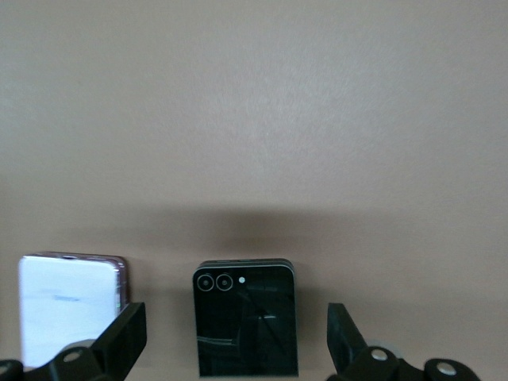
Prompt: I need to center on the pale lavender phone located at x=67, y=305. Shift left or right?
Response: Pretty sure it's left.

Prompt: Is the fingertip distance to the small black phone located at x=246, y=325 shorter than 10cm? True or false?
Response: True

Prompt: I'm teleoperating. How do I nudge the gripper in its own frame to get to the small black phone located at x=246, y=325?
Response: Using the gripper's own axes, the move from the fingertips to the small black phone located at x=246, y=325 is 0.1in to the right, 1.2in down and 1.6in forward.

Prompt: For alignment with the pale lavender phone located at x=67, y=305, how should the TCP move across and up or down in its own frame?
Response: Move the gripper 4.9in to the left and 0.9in down.

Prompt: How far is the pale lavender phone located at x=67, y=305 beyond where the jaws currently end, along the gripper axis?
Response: 2.1in from the fingertips.

